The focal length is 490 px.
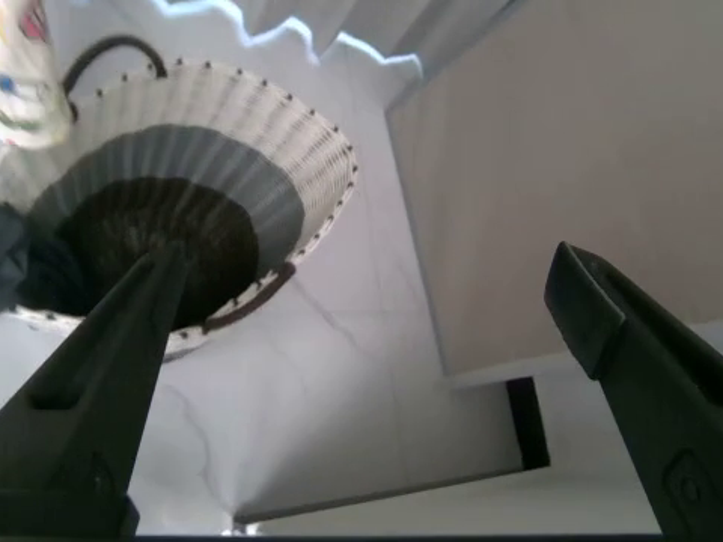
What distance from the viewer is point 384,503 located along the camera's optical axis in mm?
942

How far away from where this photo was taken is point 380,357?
115.1 centimetres

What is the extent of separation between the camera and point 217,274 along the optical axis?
97.0cm

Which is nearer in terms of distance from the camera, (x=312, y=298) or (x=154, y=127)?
(x=154, y=127)

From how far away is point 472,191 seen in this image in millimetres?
1178

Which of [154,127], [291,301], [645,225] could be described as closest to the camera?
[154,127]

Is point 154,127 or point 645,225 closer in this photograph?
point 154,127

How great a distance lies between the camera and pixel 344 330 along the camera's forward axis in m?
1.124

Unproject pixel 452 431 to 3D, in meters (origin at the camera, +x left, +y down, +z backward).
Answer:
(-0.218, 0.389, -1.194)

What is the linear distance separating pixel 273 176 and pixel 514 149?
55.7 cm

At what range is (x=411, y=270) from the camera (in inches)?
50.43

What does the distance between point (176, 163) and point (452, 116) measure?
2.336 feet

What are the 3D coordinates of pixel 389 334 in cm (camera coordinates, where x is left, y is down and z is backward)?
(-6.4, 15.4, -118.3)

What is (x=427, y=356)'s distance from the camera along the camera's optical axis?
121.9 centimetres

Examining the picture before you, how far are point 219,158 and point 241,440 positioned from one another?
53.6 centimetres

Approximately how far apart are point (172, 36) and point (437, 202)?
0.753 meters

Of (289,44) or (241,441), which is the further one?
(289,44)

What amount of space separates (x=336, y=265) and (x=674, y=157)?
0.694m

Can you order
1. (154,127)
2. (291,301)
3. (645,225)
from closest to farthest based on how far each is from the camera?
(154,127), (645,225), (291,301)

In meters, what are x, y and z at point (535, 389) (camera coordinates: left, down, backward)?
(-0.434, 0.297, -1.250)

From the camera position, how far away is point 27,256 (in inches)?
20.38

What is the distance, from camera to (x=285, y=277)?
598 millimetres

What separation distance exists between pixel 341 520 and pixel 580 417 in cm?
62.8
